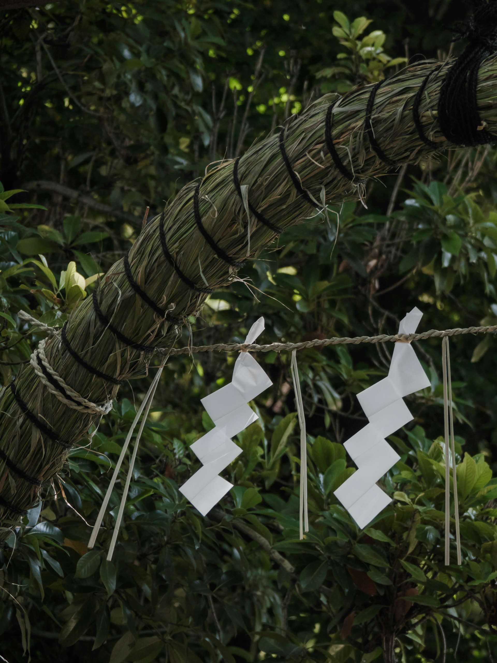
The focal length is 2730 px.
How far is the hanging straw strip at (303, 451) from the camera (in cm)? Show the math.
Endpoints: (296, 350), (304, 537)
True size ≈ 32.4 cm
Size in pixels = √((304 − 296)² + (537 − 350)²) = 187 px
Depth = focal length × true size ÷ size in pixels = 2730 × 32.4 ÷ 187 = 473.0 cm
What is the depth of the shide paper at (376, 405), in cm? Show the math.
Endpoints: (421, 312), (350, 514)
True size ≈ 37.0 cm
Size in pixels = √((421 − 350)² + (514 − 312)²) = 214 px
Depth = focal length × true size ÷ size in pixels = 2730 × 37.0 ÷ 214 = 472.0 cm
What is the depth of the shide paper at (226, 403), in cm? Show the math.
Endpoints: (264, 320), (192, 504)
True size ≈ 34.6 cm
Size in pixels = √((264 − 192)² + (504 − 320)²) = 198 px
Depth = focal length × true size ÷ size in pixels = 2730 × 34.6 ÷ 198 = 477.1 cm
